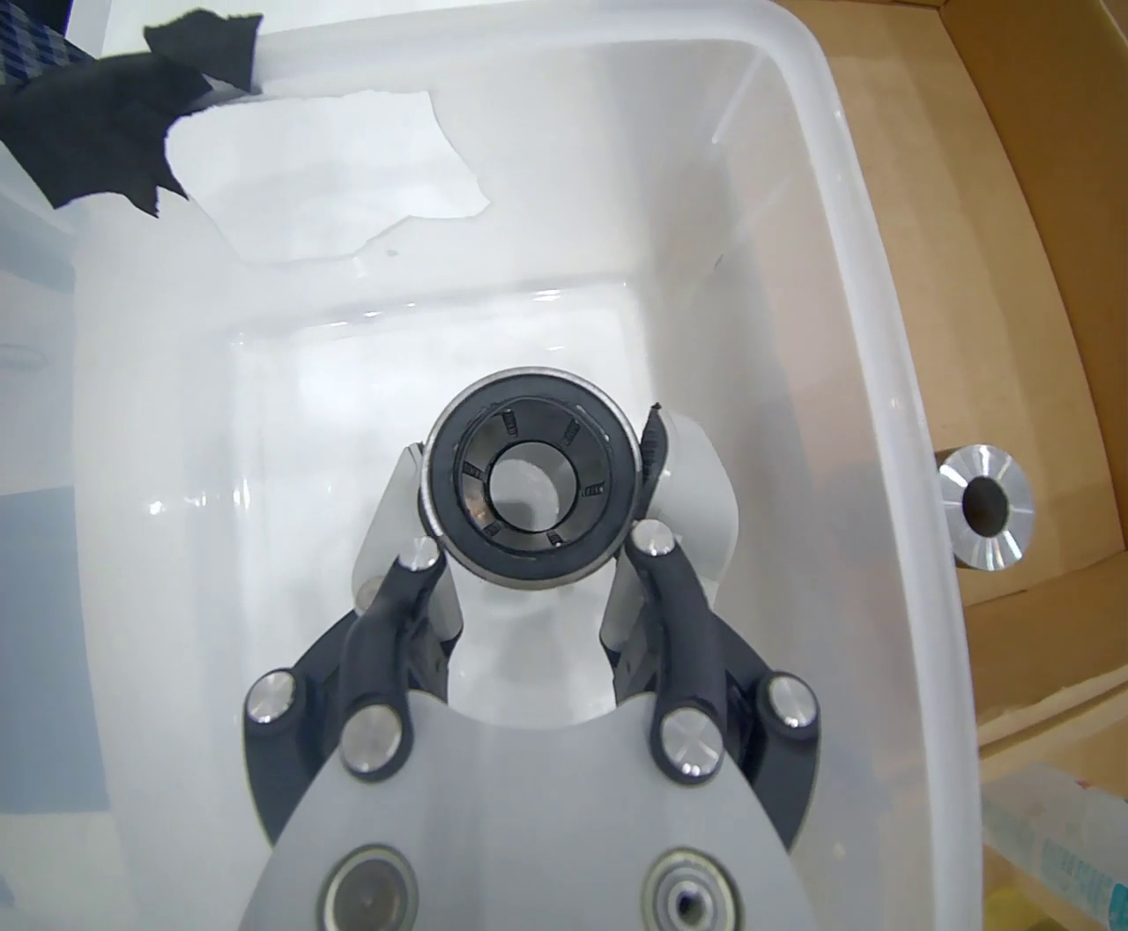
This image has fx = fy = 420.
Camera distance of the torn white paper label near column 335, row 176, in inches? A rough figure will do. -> ~4 inches
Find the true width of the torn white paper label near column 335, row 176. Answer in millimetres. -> ~70 millimetres
